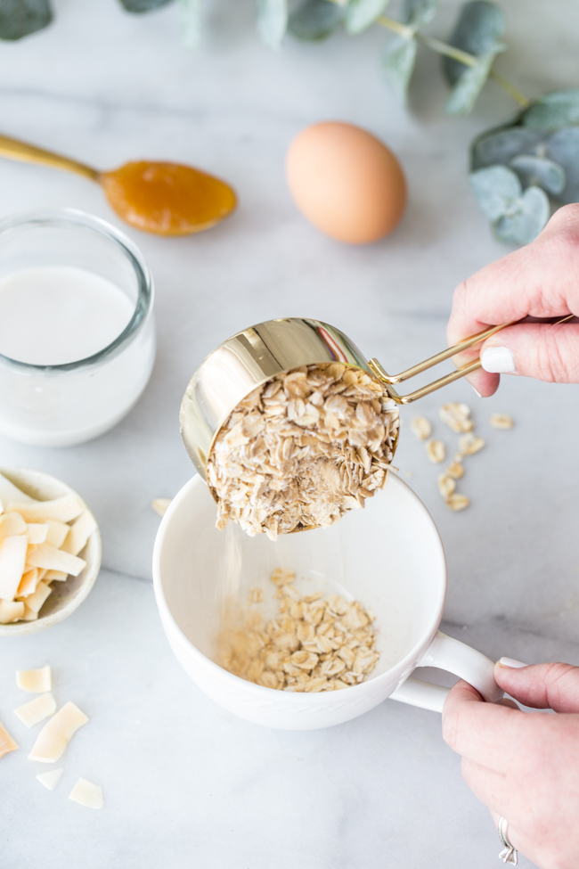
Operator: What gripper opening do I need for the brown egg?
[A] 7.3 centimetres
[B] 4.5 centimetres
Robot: B
